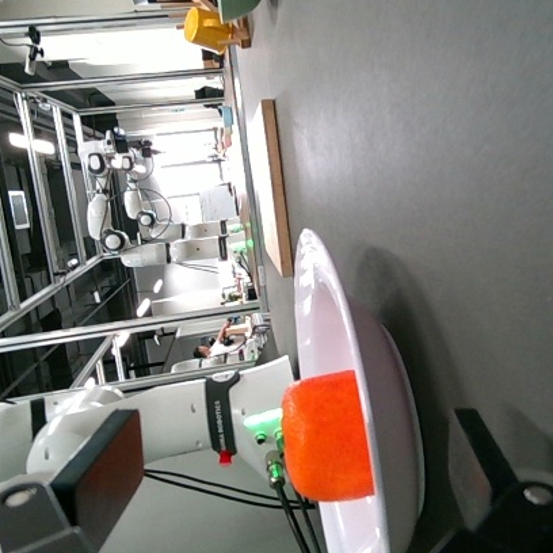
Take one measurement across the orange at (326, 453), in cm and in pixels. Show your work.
Physical size ≈ 6.4 cm
Edge pixels: (317, 375), (332, 500)
Size in pixels = √((332 - 317)² + (500 - 375)²) = 126 px
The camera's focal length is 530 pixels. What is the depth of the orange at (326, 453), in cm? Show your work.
Depth = focal length × physical size / size in pixels = 530 × 6.4 / 126 = 26.9 cm
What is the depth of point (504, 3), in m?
0.13
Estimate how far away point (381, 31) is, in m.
0.23
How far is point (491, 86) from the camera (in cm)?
14.2
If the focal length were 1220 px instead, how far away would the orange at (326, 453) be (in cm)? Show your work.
Depth = focal length × physical size / size in pixels = 1220 × 6.4 / 126 = 62.0 cm
